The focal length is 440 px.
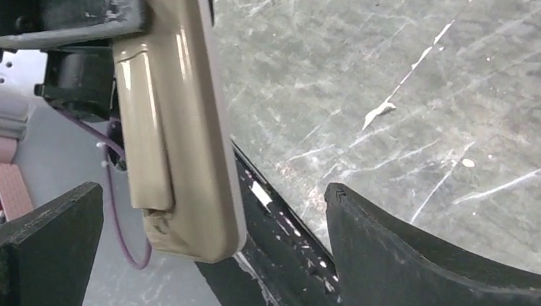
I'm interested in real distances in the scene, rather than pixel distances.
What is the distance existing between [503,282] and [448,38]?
1.110 ft

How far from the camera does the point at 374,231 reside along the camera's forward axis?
100mm

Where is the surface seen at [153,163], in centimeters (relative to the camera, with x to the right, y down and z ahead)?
(-4.2, 0.4, 15.2)

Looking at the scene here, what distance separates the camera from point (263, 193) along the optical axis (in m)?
0.446

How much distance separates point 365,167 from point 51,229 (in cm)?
32.0

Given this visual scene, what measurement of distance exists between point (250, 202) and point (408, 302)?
376 millimetres

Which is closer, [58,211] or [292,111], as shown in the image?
[58,211]

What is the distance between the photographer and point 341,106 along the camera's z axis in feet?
1.353

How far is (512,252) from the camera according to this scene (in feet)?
1.059

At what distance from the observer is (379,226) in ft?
0.338

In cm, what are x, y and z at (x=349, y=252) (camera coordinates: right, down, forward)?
(2.1, 2.7, 12.1)

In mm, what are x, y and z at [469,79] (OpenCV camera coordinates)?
(155, -58, 354)

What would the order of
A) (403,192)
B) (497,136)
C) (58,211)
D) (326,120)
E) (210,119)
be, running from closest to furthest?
(58,211) → (210,119) → (497,136) → (403,192) → (326,120)

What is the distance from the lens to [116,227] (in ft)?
1.852

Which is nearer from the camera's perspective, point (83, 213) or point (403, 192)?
point (83, 213)

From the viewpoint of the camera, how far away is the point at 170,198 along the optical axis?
152 mm

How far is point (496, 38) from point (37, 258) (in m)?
0.357

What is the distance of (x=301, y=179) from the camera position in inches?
16.75

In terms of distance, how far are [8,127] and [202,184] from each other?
74.7cm

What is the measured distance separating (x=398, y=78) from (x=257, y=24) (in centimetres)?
17.9

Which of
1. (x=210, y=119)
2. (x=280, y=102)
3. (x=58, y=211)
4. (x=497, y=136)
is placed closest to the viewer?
(x=58, y=211)

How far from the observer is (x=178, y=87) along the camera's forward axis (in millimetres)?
144

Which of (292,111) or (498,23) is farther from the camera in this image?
(292,111)
